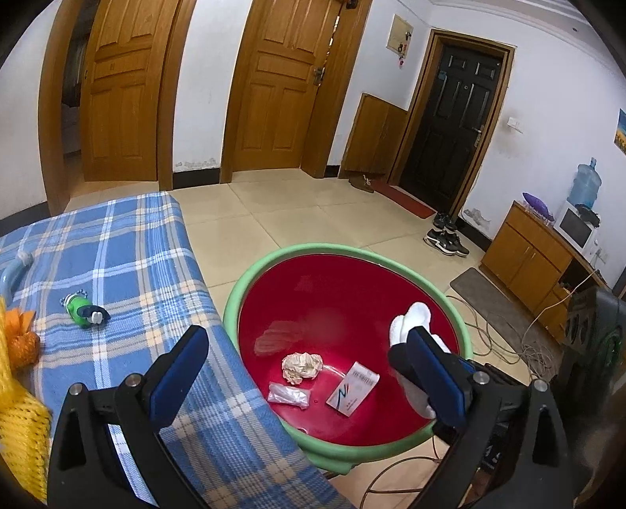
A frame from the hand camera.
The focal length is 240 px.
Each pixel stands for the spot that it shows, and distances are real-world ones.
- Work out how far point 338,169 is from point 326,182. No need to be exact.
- Around 0.3 metres.
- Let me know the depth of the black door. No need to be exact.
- Around 2.0 metres.
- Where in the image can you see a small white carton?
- 353,388
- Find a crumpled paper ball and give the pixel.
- 300,366
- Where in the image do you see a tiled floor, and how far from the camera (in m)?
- 312,218, 1.5 metres
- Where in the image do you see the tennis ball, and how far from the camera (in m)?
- I'd need a view that shows the tennis ball, and this one doesn't.
